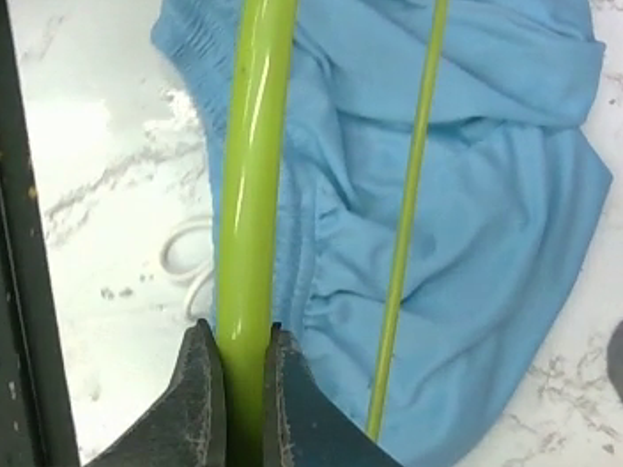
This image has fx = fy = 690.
The distance from the camera to point x=347, y=22 comes out to 16.6 inches.
The distance from the camera to point x=117, y=68 is 17.8 inches.
The 3D distance between point x=117, y=68 and point x=563, y=448 comes to 15.4 inches.
Comparing point x=53, y=421 and point x=199, y=393, the more distant object is point x=53, y=421.
The estimated depth of point x=117, y=46 from the camera is 17.9 inches.
In this image, the depth of point x=563, y=448 is roughly 18.5 inches.
The distance from the camera to point x=583, y=181 is 18.3 inches.
